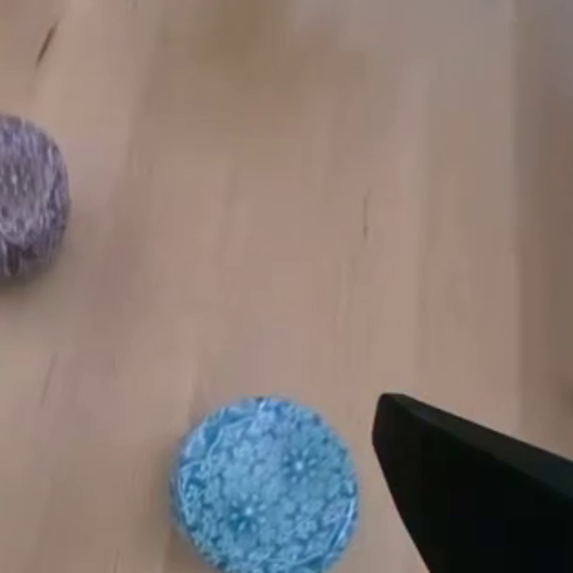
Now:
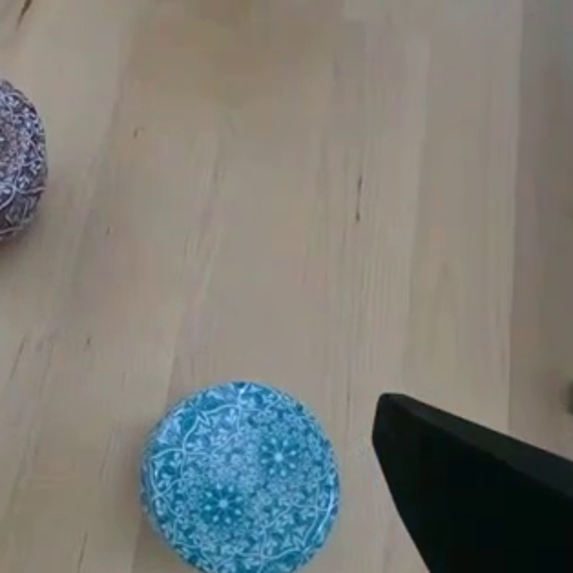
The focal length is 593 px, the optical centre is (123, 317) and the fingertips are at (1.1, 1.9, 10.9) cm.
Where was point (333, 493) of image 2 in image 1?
[352, 499]
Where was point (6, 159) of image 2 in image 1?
[33, 197]
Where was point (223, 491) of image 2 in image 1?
[248, 500]
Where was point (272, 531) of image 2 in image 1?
[296, 537]
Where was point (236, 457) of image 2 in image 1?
[259, 467]
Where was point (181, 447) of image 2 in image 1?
[207, 460]
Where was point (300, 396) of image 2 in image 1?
[317, 408]
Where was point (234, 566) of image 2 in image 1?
[261, 571]
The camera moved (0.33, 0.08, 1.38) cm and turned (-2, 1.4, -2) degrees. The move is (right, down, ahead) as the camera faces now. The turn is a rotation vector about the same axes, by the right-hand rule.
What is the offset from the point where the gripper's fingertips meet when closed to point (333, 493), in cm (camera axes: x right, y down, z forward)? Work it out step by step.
Match in image 1: (352, 499)
Lens distortion: small
Corrected for the turn = (352, 499) rotated by (2, -1.4, 2) degrees = (327, 483)
Shift in y = 483 - 493 = -10 px
Pixels from centre = 483 - 317 = 166 px
Depth = (focal length · move down - pixels from centre · move ahead) / shift = (593 · 0.08 - 166 · 1.38) / (-10) = (47.44 - 229.08) / (-10) = -181.64 / (-10) = 18.2 cm
Right of the camera = (x - centre x) · depth / focal length = (333 - 123) · 18.2 / 593 = 6.4 cm
Down from the camera = (y - centre y) · depth / focal length = (493 - 317) · 18.2 / 593 = 5.4 cm
Offset = (right, down, depth) - fingertips = (6.4, 5.4, 18.2) - (1.1, 1.9, 10.9) = (5.3, 3.5, 7.3) cm
Would closing now pinch that exact spot? no
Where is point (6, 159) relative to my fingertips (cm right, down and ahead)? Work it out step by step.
Match in image 1: (33, 197)
Lens distortion: small
Corrected for the turn = (33, 197) rotated by (2, -1.4, 2) degrees = (22, 171)
Shift in x = 22 - 6 = 16 px
Pixels from centre = 22 - 123 = -101 px
Depth = (focal length · move right - pixels from centre · move ahead) / shift = (593 · 0.33 - (-101) · 1.38) / 16 = (195.69 - (-139.38)) / 16 = 335.07 / 16 = 20.9 cm
Right of the camera = (x - centre x) · depth / focal length = (6 - 123) · 20.9 / 593 = -4.1 cm
Down from the camera = (y - centre y) · depth / focal length = (159 - 317) · 20.9 / 593 = -5.6 cm
Offset = (right, down, depth) - fingertips = (-4.1, -5.6, 20.9) - (1.1, 1.9, 10.9) = (-5.2, -7.5, 10.0) cm
Would closing now pinch that exact spot? no
